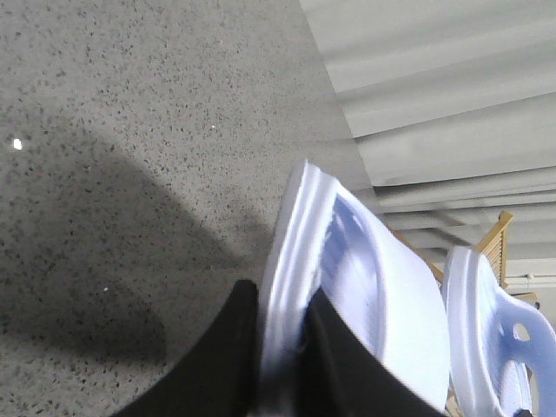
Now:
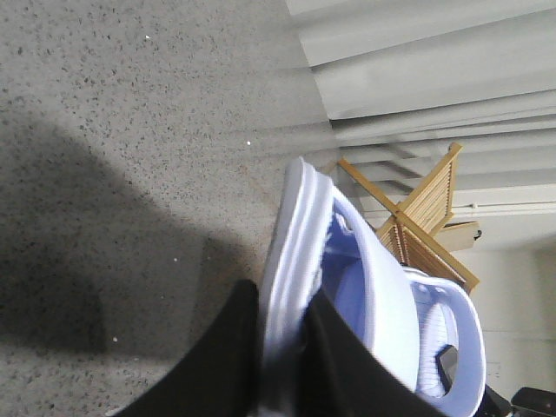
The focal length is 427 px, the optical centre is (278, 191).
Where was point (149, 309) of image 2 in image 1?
hidden
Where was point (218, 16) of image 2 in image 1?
[271, 101]
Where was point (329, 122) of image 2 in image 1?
[372, 188]
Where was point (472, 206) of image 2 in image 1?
[527, 276]
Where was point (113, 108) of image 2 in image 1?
[179, 192]
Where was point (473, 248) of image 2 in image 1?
hidden
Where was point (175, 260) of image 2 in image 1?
hidden
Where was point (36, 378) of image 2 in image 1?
out of view
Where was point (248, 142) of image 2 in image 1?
hidden
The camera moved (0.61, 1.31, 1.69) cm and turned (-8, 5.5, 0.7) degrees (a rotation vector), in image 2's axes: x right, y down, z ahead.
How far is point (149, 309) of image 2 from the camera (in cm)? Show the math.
Match in image 1: hidden, so can't triangulate
Depth by eye ≈ 28.5 cm
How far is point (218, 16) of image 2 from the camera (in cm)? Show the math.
Match in image 1: (271, 101)
Lens distortion: small
Without the rotation = (271, 101) rotated by (8, -5.5, -0.7) degrees = (227, 36)
Shift in y = 36 - 16 = 20 px
Pixels from centre = 36 - 191 = -155 px
Depth = (focal length × move down - pixels from centre × move ahead) / shift = (427 × 1.31 - (-155) × 1.69) / 20 = (559.37 - (-261.95)) / 20 = 821.32 / 20 = 41.1 cm
